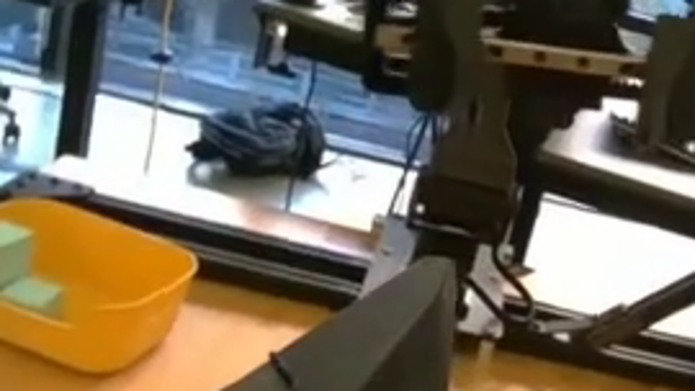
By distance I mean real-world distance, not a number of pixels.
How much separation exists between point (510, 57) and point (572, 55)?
0.03m

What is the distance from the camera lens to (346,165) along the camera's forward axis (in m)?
3.26

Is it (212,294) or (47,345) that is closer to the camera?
(47,345)

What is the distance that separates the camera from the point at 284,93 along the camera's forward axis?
3432 millimetres

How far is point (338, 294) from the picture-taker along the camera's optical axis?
28.79 inches

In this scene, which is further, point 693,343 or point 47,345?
point 693,343

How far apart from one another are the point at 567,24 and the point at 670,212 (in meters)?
0.70

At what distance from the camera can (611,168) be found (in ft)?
3.45

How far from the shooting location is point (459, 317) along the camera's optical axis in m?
0.71

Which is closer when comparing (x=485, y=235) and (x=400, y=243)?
(x=485, y=235)

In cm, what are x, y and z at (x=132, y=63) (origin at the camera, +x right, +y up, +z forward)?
(-77.7, 50.1, 335.7)

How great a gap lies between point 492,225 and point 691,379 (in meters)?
0.23

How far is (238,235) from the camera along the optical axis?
30.92 inches

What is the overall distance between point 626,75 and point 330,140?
9.615 feet

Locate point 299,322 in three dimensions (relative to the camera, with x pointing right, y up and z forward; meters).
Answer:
(-0.034, -0.102, 0.705)

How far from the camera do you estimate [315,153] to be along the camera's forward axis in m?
3.10

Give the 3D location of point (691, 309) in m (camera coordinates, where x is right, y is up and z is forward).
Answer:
(0.361, -0.124, 0.835)

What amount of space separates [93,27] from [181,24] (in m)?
1.33

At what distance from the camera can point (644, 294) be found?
2.450 ft

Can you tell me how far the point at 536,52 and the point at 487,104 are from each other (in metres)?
0.04

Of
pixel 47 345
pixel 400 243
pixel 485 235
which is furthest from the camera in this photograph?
pixel 400 243

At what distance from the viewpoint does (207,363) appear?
635 millimetres

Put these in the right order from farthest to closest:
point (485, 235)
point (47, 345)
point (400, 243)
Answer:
point (400, 243) → point (485, 235) → point (47, 345)
